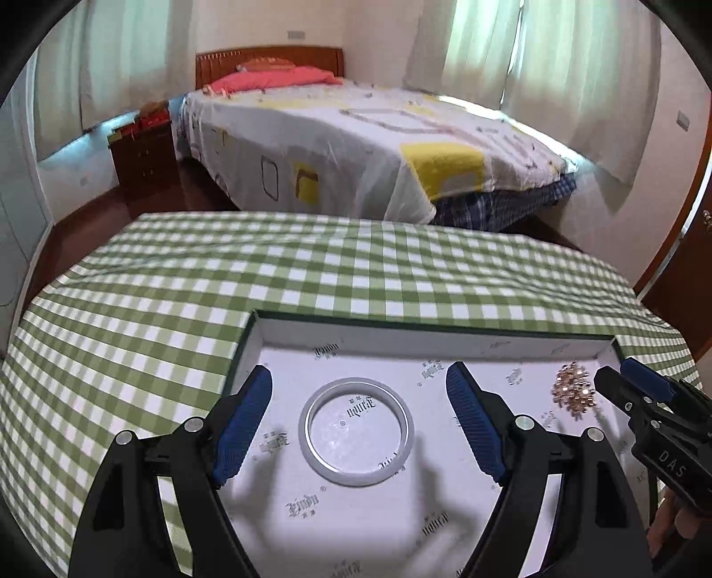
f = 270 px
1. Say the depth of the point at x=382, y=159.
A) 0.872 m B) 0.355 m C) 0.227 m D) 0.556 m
B
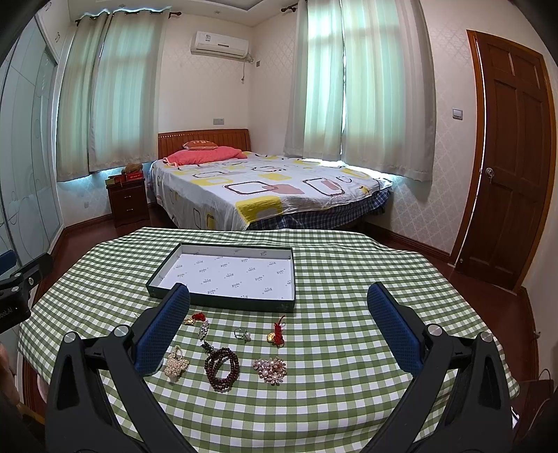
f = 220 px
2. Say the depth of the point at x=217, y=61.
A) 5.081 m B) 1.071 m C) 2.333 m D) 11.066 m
C
